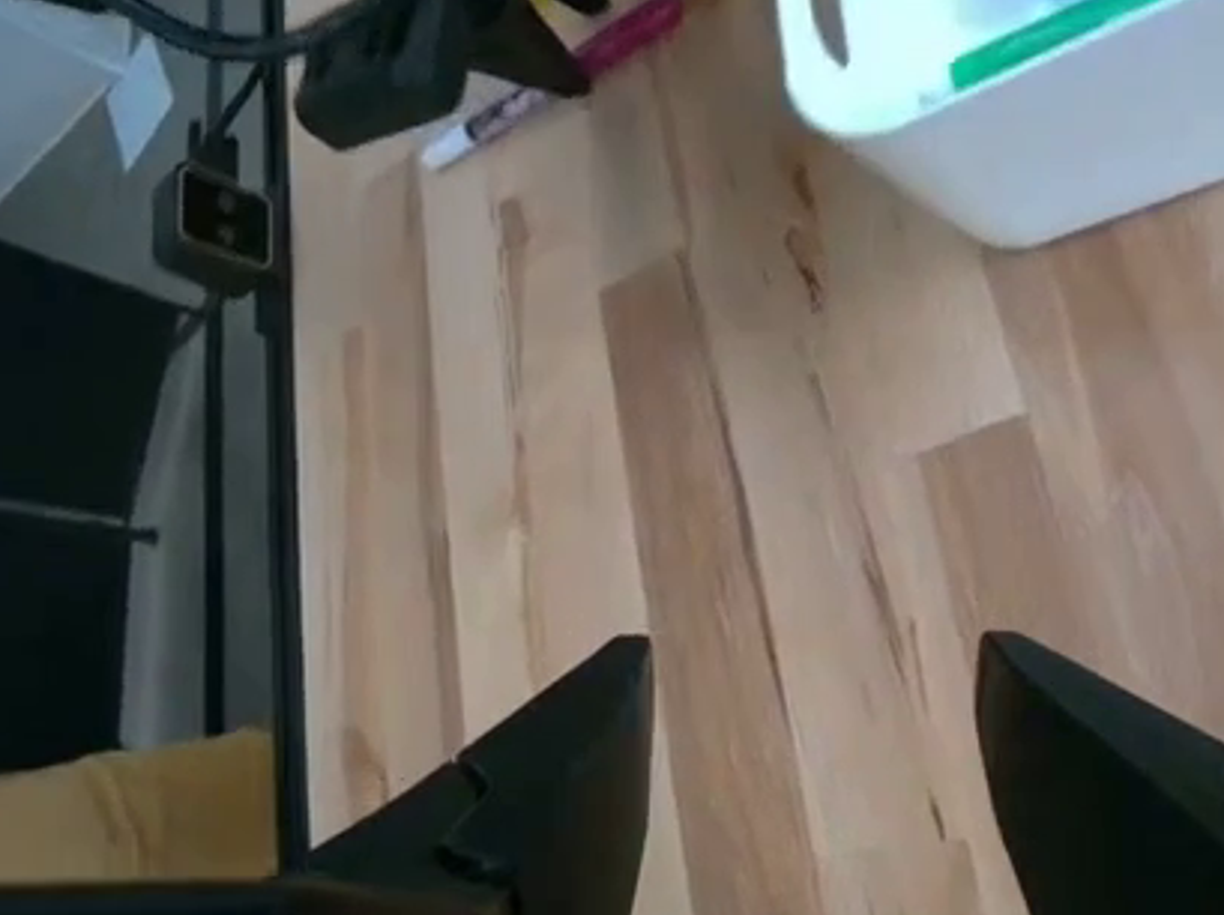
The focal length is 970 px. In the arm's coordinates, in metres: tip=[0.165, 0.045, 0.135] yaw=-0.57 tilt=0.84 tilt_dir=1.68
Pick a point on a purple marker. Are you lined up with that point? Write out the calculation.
Purple marker: at (638, 28)
Going straight down, the gripper lands at: (1146, 717)
Gap right in the image ≈ -0.145 m
Gap up in the image ≈ 0.250 m
Image right, in the arm's axes = (cos(yaw), sin(yaw)) = (cos(-0.57), sin(-0.57)) = (0.842, -0.540)
Image up, in the arm's axes = (-sin(yaw), cos(yaw)) = (0.540, 0.842)
Move = gap right * image right + gap up * image up = -0.145 * (0.842, -0.540) + 0.250 * (0.540, 0.842) = (0.013, 0.289) m
Target = tip + move = (0.165, 0.045) + (0.013, 0.289) = (0.178, 0.334) m
Length of the move = sqrt(0.013^2 + 0.289^2) = 0.289 m
Lined up (within 0.02 m)? 0.289 >= 0.02, so no
